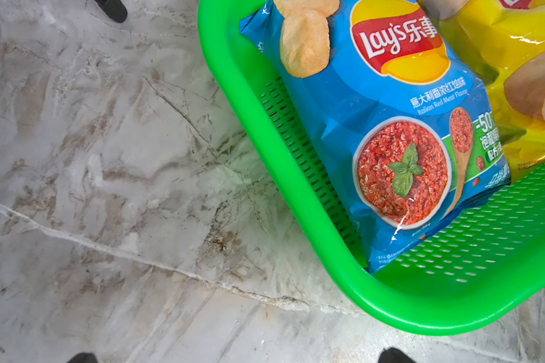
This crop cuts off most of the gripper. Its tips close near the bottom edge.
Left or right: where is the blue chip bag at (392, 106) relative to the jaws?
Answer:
Right.
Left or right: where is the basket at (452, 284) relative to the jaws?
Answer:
Right.
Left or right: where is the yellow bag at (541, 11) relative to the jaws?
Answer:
Right.
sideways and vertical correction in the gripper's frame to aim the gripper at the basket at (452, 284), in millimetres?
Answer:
130 mm right and 34 mm down.
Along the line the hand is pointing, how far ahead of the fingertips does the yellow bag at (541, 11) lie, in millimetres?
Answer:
Roughly 169 mm.
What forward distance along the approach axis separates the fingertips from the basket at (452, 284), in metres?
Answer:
Roughly 0.071 m.
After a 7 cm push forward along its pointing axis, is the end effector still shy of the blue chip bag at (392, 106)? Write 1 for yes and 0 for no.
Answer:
1
